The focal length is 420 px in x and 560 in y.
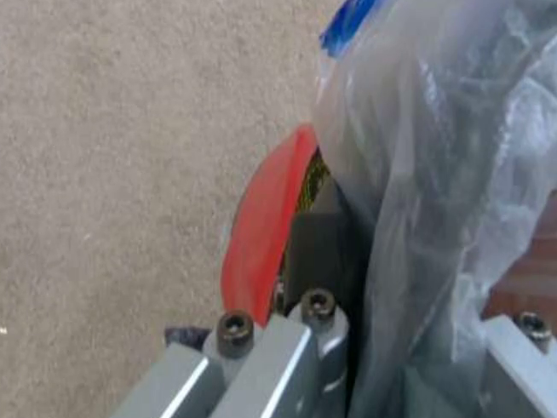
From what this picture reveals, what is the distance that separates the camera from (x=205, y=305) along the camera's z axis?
1.295ft

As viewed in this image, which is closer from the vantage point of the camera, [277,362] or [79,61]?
[277,362]

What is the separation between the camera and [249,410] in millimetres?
71

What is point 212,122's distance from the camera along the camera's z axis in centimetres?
40.9

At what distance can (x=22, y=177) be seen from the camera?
375 millimetres

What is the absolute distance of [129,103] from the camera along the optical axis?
0.40m

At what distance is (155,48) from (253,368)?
14.60 inches

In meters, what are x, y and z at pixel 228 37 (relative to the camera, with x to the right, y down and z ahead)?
(-0.049, -0.128, 0.419)

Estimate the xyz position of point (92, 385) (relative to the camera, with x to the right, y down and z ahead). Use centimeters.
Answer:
(-16.0, 11.4, 37.3)

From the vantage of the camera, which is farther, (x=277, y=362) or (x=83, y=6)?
(x=83, y=6)

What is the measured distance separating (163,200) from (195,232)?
3.7 centimetres

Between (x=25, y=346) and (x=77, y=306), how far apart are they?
0.04m

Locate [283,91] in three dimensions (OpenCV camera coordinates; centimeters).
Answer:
(0.6, -9.0, 42.5)

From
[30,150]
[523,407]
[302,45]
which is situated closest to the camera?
[523,407]

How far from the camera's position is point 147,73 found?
1.318 feet

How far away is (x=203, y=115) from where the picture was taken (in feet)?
1.34

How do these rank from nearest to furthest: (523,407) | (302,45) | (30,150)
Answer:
1. (523,407)
2. (30,150)
3. (302,45)

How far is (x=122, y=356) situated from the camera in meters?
0.38

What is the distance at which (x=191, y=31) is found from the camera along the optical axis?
1.352 ft

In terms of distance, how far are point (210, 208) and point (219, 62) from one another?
10.8 cm

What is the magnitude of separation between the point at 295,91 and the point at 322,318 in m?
0.35

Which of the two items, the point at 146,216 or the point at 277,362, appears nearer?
the point at 277,362

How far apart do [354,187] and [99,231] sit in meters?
0.32
